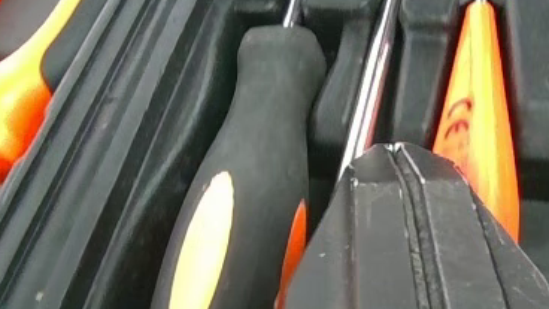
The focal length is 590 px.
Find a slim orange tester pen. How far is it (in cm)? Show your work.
Location: (481, 124)
Edges: (443, 102), (507, 93)
Size in the image = sqrt((507 - 443)^2 + (102 - 93)^2) = 65 px
True size: about 1.2 cm
Depth = focal length * true size / size in the image = 590 * 1.2 / 65 = 10.9 cm
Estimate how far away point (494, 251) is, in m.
0.07
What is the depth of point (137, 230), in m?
0.10
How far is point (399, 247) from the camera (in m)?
0.07
